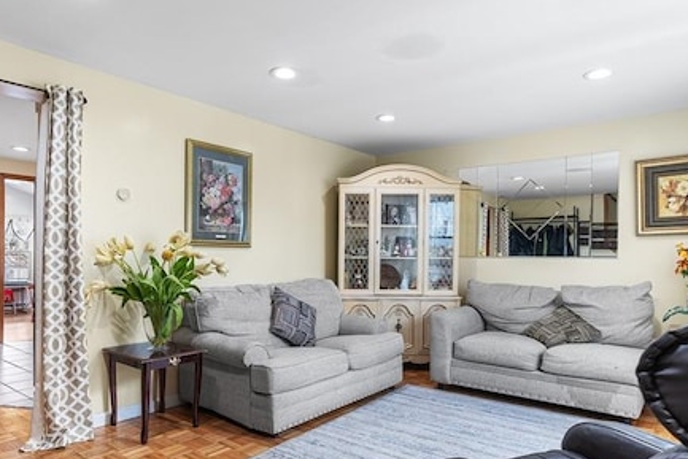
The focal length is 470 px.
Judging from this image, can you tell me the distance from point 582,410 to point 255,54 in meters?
3.35

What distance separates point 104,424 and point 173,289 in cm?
101

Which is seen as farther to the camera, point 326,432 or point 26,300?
point 26,300

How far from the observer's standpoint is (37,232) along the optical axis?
2.74 meters

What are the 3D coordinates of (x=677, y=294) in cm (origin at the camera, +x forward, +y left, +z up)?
(389, -264, -53)

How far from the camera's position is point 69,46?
2.70 meters

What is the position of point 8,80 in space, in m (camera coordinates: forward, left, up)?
(2.64, 1.90, 0.84)

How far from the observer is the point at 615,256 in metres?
4.18

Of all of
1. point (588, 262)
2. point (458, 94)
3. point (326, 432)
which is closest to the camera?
point (326, 432)

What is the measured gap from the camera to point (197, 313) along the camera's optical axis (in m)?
3.27

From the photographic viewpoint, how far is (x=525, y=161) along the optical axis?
15.2ft

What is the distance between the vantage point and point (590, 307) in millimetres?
3884

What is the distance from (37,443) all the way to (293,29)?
2.73m

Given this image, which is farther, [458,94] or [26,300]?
[26,300]

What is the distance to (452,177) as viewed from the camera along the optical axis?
510 centimetres

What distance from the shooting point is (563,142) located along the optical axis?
4.45 m

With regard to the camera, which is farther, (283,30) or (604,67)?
(604,67)

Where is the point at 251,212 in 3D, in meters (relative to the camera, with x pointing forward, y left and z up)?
(4.14, 0.82, 0.14)

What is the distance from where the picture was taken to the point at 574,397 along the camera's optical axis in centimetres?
338

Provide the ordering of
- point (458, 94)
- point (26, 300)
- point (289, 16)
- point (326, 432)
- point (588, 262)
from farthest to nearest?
point (26, 300)
point (588, 262)
point (458, 94)
point (326, 432)
point (289, 16)

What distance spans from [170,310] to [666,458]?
8.81ft

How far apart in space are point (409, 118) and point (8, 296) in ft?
26.2

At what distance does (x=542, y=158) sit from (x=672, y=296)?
157cm
